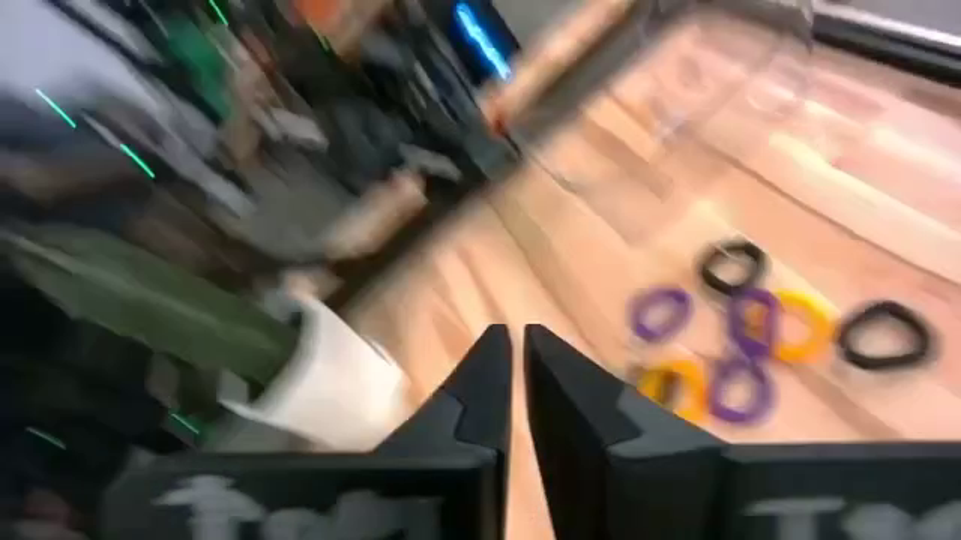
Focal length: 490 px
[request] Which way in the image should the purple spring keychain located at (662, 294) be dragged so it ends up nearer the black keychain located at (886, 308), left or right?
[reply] right
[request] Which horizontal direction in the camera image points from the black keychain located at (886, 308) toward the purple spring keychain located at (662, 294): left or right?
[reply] left
